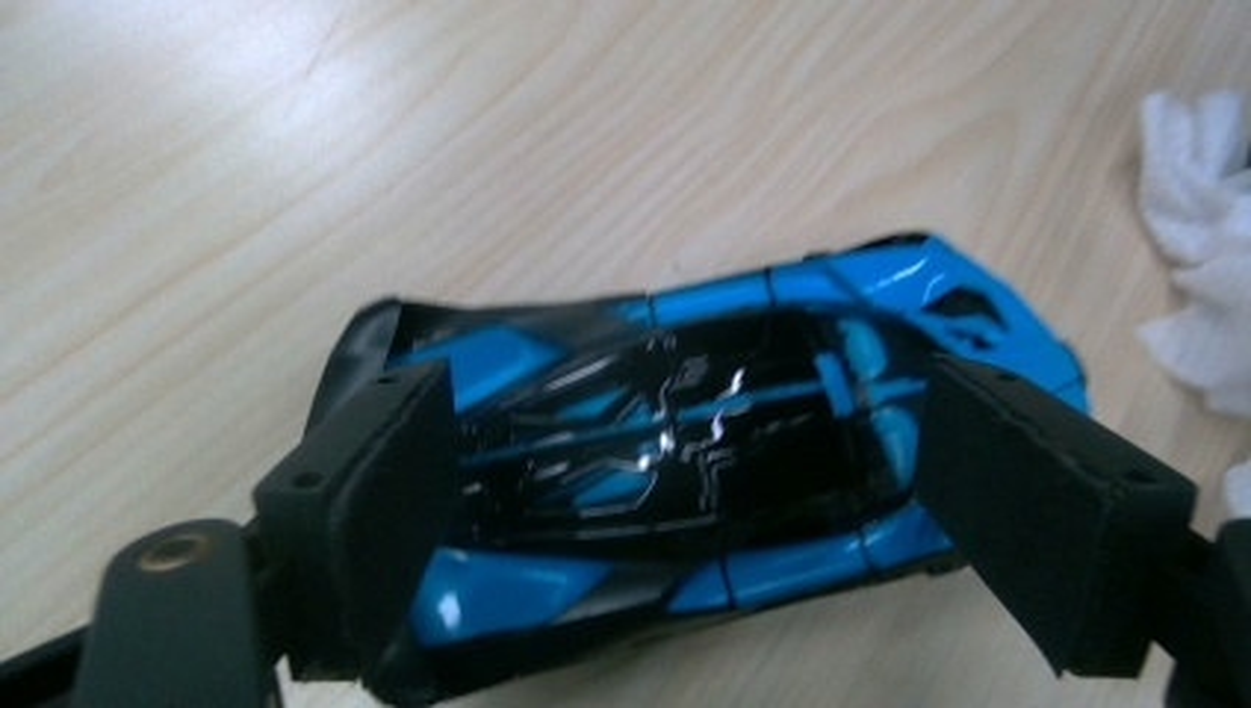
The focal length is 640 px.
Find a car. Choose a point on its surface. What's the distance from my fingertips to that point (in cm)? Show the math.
Where the fingertips would meet: pixel (680, 396), depth ~ 11.4 cm
Car: pixel (688, 420), depth ~ 10.8 cm
Ahead = object depth - fingertip depth = 10.8 - 11.4 = -0.6 cm
Right of the fingertips ~ 0.1 cm
Down from the fingertips ~ 0.4 cm
Straight-line distance = sqrt(ahead**2 + right**2 + down**2) = sqrt((-0.6)**2 + 0.1**2 + 0.4**2) = 0.7 cm
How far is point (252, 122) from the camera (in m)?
0.177
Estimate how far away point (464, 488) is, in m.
0.094
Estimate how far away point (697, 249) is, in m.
0.163
